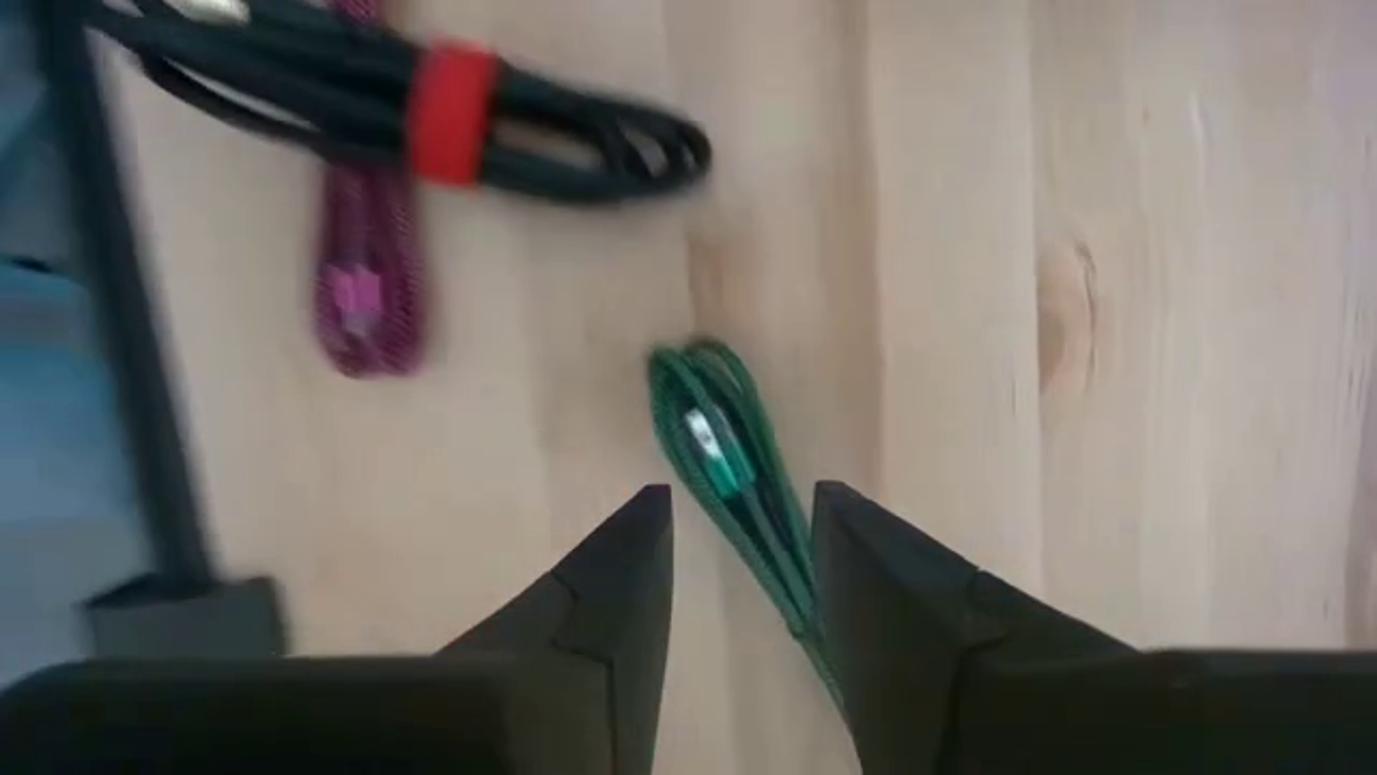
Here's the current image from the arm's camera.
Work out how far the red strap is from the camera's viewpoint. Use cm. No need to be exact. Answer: I'd estimate 15 cm.
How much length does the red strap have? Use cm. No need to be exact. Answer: Roughly 3 cm.
